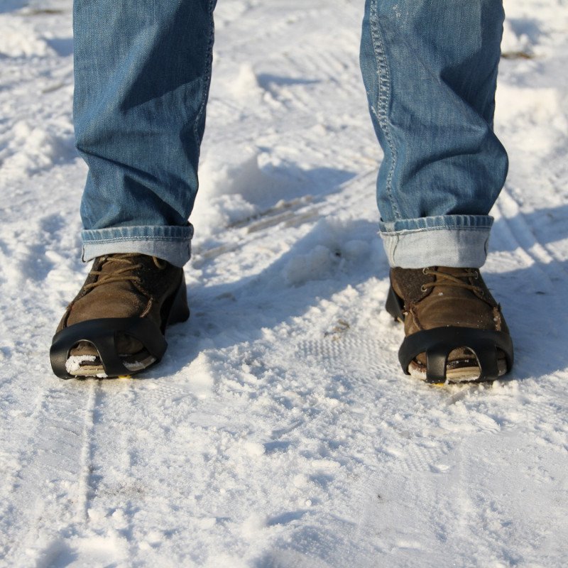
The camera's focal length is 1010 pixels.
Q1. Depth estimate for the black rubber ice cleat seen at 452,342, please. (in centimetres)
A1. 99.9 cm

Q2. Is the rolled jeans cuff seen at 437,241 less than 43 cm away from where the picture was taken?
A2. no

Q3. Depth to the rubber strap over shoe seen at 105,341, please. (in centimetres)
A3. 100.2 cm

Q4. The black rubber ice cleat seen at 452,342 from the brown leather shoe seen at 119,317, distance in centimetres?
A4. 33.7 cm

Q5. Does the brown leather shoe seen at 119,317 lie farther from the camera than the spot at pixel 219,311?
A5. no

Q6. Which object lies further away from the lens, the spot at pixel 130,224 or the spot at pixel 67,479?
A6. the spot at pixel 130,224

